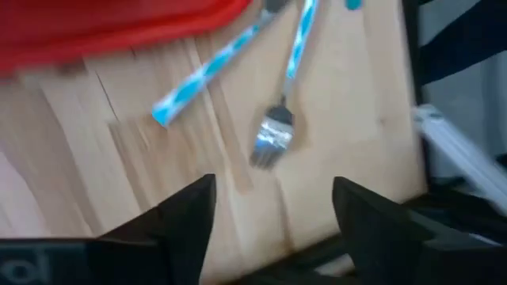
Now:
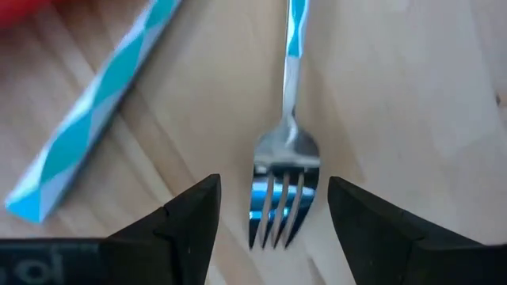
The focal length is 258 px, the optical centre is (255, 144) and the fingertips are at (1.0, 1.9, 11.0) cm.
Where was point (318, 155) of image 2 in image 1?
[293, 125]
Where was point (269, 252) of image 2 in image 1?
[257, 171]
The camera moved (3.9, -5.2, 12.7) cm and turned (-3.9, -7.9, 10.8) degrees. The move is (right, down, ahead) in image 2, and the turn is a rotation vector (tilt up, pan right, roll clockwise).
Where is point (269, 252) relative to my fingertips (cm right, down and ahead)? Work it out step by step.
In image 1: (257, 171)
Lens distortion: small
Without the rotation = (257, 171) rotated by (3.9, 7.9, -10.8) degrees = (296, 149)
Shift in y = 149 - 252 = -103 px
Pixels from centre = 149 - 144 = 5 px
Depth = (focal length · move down - pixels from centre · move ahead) / shift = (258 · (-5.2) - 5 · 12.7) / (-103) = (-1341.6 - 63.5) / (-103) = -1405.1 / (-103) = 13.6 cm
Right of the camera = (x - centre x) · depth / focal length = (269 - 255) · 13.6 / 258 = 0.7 cm
Down from the camera = (y - centre y) · depth / focal length = (252 - 144) · 13.6 / 258 = 5.7 cm
From the fingertips = (right, down, depth) - fingertips = (0.7, 5.7, 13.6) - (1.0, 1.9, 11.0) = (-0.3, 3.8, 2.6) cm
If I closed now, would that point be between the fingertips? no
